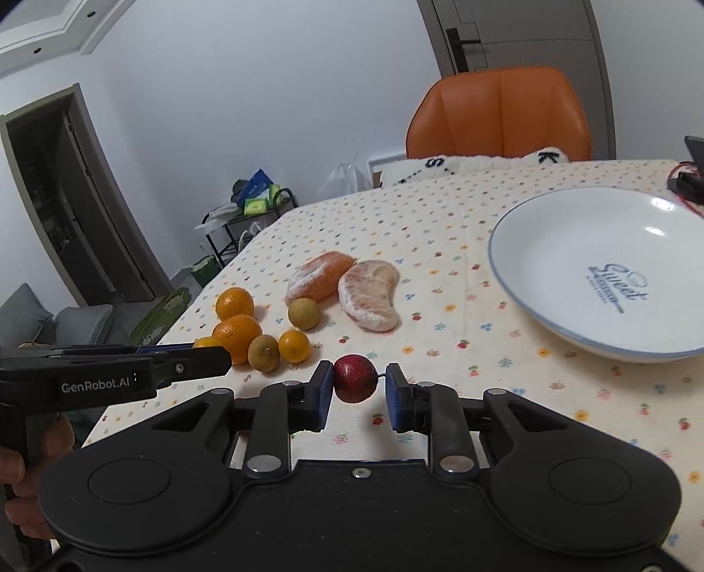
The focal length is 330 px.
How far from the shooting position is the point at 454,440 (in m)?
0.066

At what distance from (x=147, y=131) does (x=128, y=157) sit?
0.367 meters

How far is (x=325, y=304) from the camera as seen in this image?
0.962 ft

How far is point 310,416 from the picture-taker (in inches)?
3.69

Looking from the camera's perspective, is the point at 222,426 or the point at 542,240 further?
the point at 542,240

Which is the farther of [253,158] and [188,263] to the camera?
[188,263]

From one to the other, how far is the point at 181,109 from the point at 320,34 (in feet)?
3.514

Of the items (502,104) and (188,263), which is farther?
(188,263)

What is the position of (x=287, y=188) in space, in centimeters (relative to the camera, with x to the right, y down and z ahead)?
(-44.8, -61.7, 187.4)

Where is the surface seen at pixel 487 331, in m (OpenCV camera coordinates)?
(0.084, 0.026, 0.208)

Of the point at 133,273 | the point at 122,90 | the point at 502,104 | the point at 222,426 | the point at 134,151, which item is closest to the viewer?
the point at 222,426

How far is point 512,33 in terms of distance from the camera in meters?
1.085

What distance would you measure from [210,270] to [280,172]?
2.670 ft

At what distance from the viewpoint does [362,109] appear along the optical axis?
1543 mm

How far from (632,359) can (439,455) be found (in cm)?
12.9

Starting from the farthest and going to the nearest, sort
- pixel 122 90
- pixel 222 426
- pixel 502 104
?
1. pixel 122 90
2. pixel 502 104
3. pixel 222 426

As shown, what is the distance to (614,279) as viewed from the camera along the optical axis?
0.193 m

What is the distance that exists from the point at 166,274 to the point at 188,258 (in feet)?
0.848

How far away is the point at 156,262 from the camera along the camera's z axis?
2386 millimetres

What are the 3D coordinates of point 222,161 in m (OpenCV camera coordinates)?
(-0.917, -0.852, 1.904)

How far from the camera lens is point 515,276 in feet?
0.671

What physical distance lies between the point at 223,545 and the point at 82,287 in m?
3.881

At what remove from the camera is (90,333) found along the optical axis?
1.123 m
